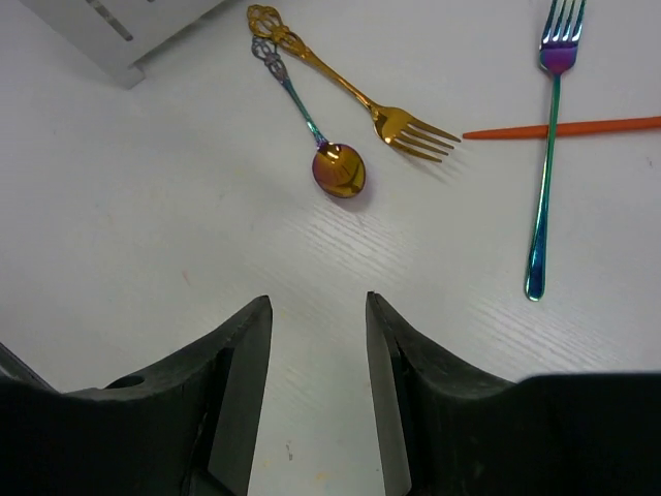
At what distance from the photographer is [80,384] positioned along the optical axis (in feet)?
0.982

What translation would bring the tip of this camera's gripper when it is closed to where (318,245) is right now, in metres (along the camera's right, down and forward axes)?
(-0.004, -0.023, 0.135)

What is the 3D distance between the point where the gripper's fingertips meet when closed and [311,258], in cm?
13.5

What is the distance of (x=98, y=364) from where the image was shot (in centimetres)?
29.9

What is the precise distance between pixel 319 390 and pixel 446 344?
0.087 meters

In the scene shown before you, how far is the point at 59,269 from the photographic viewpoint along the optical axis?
1.046 ft

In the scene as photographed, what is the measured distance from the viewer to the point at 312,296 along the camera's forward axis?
279 mm

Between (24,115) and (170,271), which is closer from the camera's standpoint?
(170,271)

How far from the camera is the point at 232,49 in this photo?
0.323 metres

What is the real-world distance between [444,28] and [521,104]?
0.263 feet

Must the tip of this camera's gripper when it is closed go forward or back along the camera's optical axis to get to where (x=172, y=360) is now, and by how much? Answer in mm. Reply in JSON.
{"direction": "back", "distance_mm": 61}

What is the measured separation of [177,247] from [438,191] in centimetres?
19.3

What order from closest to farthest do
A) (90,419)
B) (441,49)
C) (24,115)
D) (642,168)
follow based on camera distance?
(90,419) → (642,168) → (441,49) → (24,115)

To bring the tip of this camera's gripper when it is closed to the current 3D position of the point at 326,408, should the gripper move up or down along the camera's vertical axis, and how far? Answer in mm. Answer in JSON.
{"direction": "down", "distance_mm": 83}

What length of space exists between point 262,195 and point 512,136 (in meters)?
0.177

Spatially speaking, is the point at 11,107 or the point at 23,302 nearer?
the point at 23,302

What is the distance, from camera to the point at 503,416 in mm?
35

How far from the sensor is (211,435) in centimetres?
7.4

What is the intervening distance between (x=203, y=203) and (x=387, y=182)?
0.449ft

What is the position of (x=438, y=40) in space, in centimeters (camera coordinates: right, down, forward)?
(7.7, -15.2, 29.3)

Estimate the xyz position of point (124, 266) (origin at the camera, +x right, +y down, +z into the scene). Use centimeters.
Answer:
(-15.8, 1.2, 30.9)

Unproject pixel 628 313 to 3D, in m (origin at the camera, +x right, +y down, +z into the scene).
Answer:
(0.178, 0.038, 0.243)

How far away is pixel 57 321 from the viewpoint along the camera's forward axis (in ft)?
1.023

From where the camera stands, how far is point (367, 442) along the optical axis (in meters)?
0.257

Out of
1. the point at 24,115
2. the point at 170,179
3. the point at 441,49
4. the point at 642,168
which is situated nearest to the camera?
the point at 642,168

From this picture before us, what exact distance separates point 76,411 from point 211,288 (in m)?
0.259

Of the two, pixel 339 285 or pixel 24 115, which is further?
pixel 24 115
